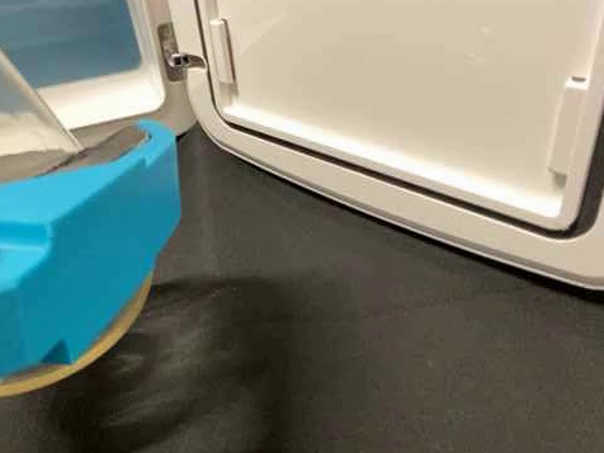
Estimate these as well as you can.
Relative to the camera, the surface at column 12, row 430 sits at a depth of 19.6 cm.
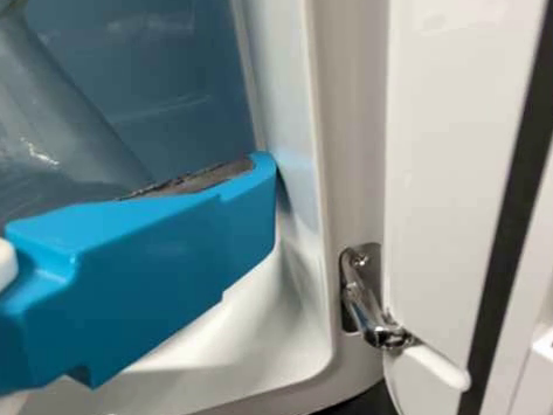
Relative to the camera, the surface at column 380, row 303 sits at a depth of 14.0 cm.
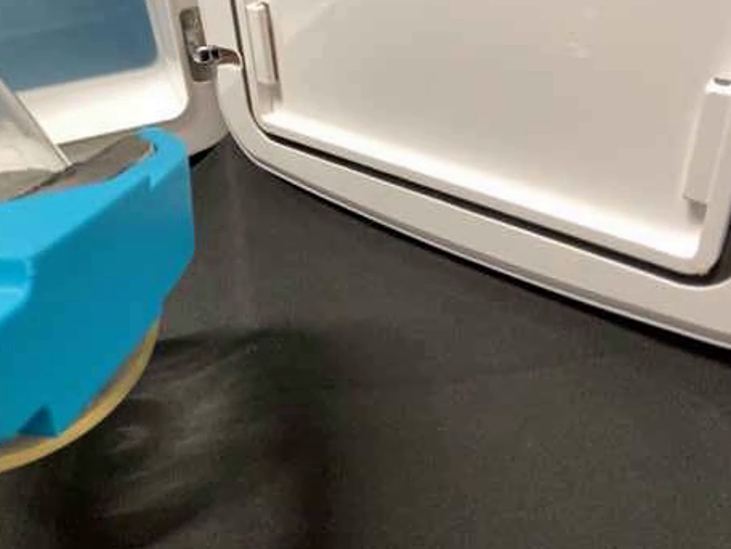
Relative to the camera, the surface at column 669, row 528 sits at a depth of 18.4 cm.
